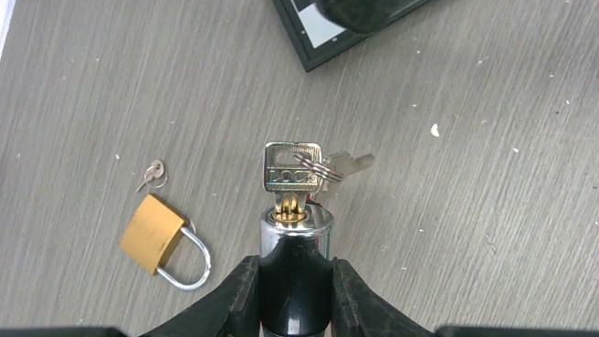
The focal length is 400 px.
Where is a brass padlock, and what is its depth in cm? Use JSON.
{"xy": [156, 228], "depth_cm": 38.6}
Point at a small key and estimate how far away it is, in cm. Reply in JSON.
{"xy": [156, 171], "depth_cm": 40.4}
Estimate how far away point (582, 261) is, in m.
0.293
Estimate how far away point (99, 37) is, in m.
0.431
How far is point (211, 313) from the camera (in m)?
0.089
